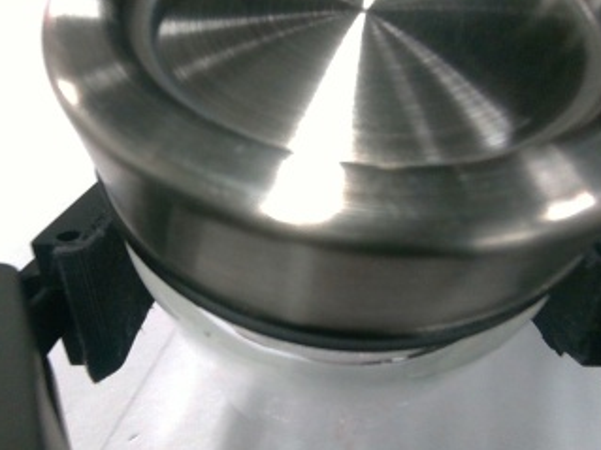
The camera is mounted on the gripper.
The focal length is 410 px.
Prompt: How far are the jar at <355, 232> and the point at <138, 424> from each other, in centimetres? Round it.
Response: 17cm

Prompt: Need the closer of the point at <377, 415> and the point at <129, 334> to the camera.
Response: the point at <129, 334>

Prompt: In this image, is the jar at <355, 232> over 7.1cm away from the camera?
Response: nope

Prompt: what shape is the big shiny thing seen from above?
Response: round, like a disc

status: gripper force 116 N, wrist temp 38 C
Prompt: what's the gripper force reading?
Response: The gripper force is 116 N.

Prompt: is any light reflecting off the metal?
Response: Yes, there are bright glints on it.

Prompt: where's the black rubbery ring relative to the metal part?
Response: under its bottom edge

